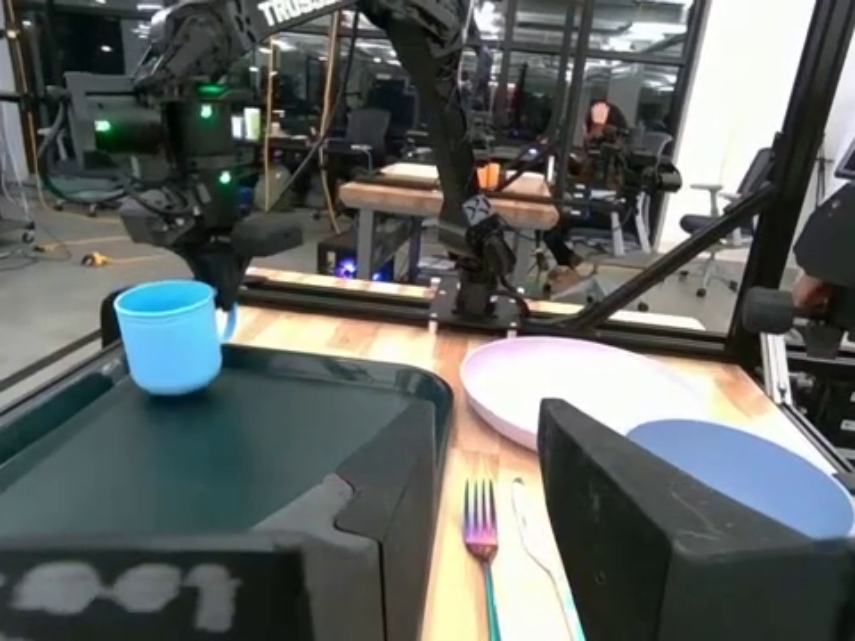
how far forward along the approach axis is the tray @ (x=223, y=444) relative to the finger tips
(a) 52 cm
(b) 33 cm
(c) 21 cm
b
what's the side-to-side gap from the fingers to the tray @ (x=223, y=444)
(a) left: 20 cm
(b) right: 20 cm
a
Should the arm shift up or down, in the image from its camera, to be aimed at the tray @ (x=223, y=444)?
(a) down
(b) up
a
